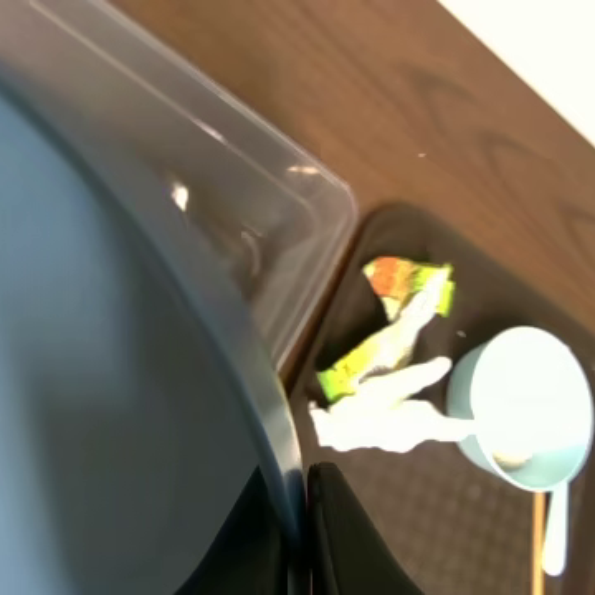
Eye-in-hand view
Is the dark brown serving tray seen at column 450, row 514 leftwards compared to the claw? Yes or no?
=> no
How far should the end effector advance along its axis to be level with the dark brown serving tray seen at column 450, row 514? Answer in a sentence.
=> In the gripper's forward direction, the gap from the tips to the dark brown serving tray seen at column 450, row 514 measures 21.9 centimeters.
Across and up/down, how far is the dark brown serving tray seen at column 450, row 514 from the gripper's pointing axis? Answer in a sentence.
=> The in-plane displacement from the gripper axis to the dark brown serving tray seen at column 450, row 514 amounts to 11.4 centimeters to the right and 25.0 centimeters down.
